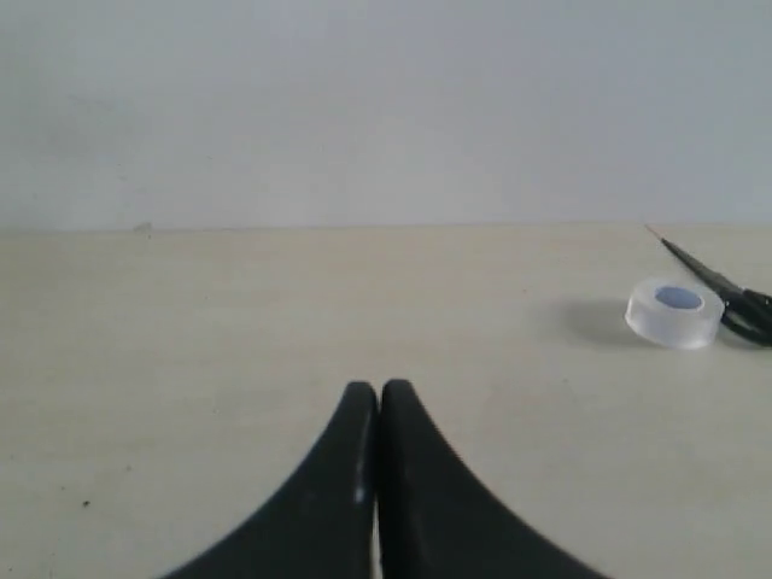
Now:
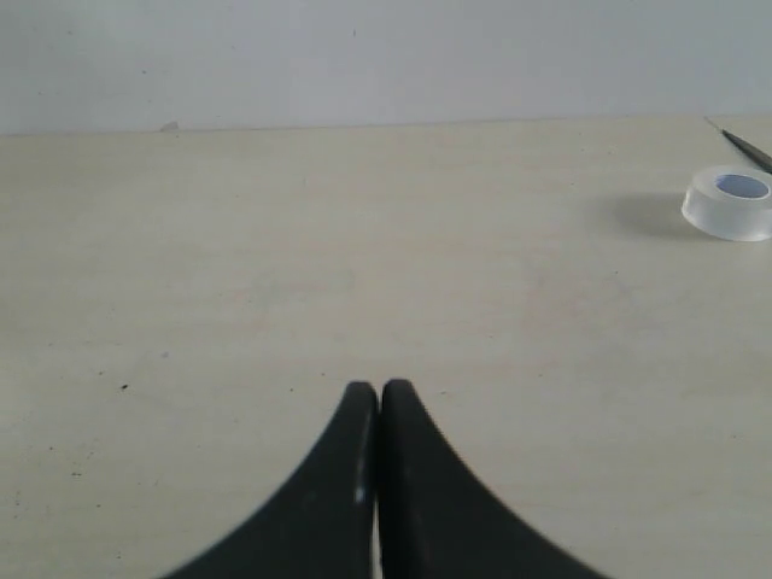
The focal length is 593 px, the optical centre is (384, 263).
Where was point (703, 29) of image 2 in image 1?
[639, 149]
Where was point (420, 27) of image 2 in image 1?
[384, 142]
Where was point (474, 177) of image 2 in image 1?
[435, 282]
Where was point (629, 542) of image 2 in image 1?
out of view
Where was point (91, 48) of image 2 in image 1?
[70, 154]
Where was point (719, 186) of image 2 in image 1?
[657, 297]
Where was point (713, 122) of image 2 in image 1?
[653, 230]
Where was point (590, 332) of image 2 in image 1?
[543, 441]
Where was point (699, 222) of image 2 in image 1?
[641, 330]
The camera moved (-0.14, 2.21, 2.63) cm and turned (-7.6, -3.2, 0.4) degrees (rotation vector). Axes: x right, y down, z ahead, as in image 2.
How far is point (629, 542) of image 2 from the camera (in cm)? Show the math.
Same point in image 1: out of view, so can't triangulate
Depth by eye ~ 27.7 cm
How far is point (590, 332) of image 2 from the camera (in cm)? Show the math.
Same point in image 1: (543, 441)
Lens distortion: small
With the camera's turn undone = (543, 441) rotated by (7.6, 3.2, -0.4) degrees = (575, 359)
Shift in y = 359 - 332 = 27 px
Pixels from centre = 359 - 263 = 96 px
Depth = (focal length * move down - pixels from centre * move ahead) / shift = (593 * 2.21 - 96 * 2.63) / 27 = (1310.53 - 252.48) / 27 = 1058.05 / 27 = 39.2 cm
